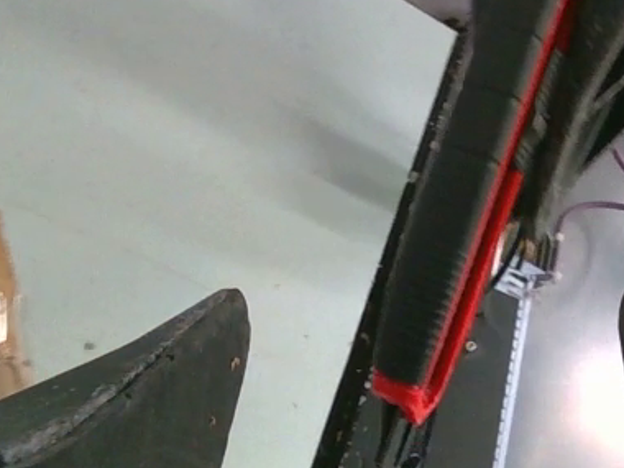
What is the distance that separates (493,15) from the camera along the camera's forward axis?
0.167m

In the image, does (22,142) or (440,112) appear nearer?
(22,142)

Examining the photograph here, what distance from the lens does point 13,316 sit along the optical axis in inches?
10.98

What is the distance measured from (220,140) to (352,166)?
0.389 feet

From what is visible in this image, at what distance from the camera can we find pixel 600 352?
64.3 cm

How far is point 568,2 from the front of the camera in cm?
17.4

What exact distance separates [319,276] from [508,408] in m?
0.190

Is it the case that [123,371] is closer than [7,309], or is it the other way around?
[123,371]

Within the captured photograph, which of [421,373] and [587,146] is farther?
[587,146]

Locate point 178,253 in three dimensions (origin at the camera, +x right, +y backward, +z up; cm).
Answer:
(-9.5, -54.8, -1.4)

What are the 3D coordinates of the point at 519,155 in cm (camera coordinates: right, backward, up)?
(5.4, -17.8, 2.1)

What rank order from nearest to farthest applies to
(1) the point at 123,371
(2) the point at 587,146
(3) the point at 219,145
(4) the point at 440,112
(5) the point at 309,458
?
(1) the point at 123,371 < (2) the point at 587,146 < (5) the point at 309,458 < (3) the point at 219,145 < (4) the point at 440,112

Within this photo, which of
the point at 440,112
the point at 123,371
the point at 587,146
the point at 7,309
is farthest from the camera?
the point at 440,112

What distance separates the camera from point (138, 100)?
0.601 meters

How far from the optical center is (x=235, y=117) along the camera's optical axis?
62.9 cm

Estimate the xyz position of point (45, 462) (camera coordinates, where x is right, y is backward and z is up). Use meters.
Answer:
(-0.027, -0.080, -0.024)

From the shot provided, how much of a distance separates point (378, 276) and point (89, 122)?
0.840 ft

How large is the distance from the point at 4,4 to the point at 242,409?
372 millimetres

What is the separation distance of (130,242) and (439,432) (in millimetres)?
269

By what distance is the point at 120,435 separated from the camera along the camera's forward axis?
9.8 centimetres

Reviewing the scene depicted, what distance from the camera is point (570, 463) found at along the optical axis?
1.870 ft

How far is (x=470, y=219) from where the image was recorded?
0.515 feet

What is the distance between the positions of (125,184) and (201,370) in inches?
17.84
